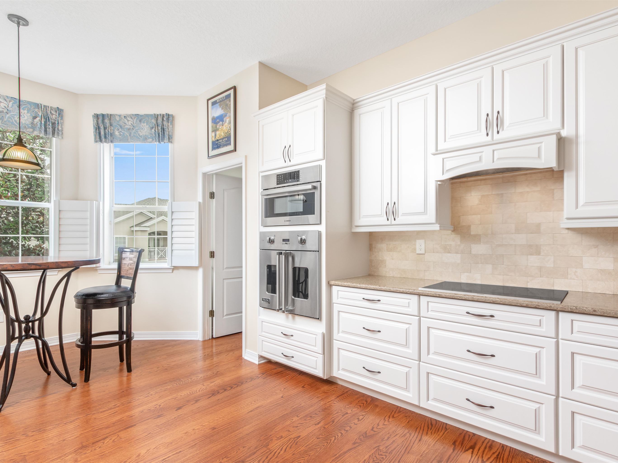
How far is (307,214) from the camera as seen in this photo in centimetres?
286

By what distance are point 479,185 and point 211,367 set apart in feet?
9.19

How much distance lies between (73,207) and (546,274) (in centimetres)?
466

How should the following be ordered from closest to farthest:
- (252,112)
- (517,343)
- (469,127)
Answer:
(517,343) < (469,127) < (252,112)

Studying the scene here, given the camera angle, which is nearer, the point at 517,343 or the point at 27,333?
the point at 517,343

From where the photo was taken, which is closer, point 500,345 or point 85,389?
point 500,345

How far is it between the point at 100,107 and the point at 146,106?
1.70 ft

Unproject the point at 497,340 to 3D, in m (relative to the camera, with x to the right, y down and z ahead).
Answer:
(1.08, 0.63, 1.92)

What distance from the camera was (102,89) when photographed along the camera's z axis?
4109 millimetres

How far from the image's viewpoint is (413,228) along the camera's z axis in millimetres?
2571

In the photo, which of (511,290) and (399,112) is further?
(399,112)

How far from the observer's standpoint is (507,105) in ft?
6.91

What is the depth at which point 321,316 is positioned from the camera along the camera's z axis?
9.10 feet

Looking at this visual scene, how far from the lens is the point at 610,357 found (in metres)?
1.58

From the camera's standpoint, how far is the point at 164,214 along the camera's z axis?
4.26 metres

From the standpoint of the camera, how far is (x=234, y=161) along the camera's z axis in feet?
12.2

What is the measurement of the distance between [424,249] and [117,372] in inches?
114

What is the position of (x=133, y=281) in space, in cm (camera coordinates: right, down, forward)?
(-164, 46, 327)

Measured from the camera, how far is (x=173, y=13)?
272cm

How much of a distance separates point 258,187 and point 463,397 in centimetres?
243

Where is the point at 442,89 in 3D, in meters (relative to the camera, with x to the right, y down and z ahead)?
(0.94, -1.00, 2.39)

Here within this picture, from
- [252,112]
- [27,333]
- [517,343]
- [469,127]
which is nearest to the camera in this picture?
[517,343]

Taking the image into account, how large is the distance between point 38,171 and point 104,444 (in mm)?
3265
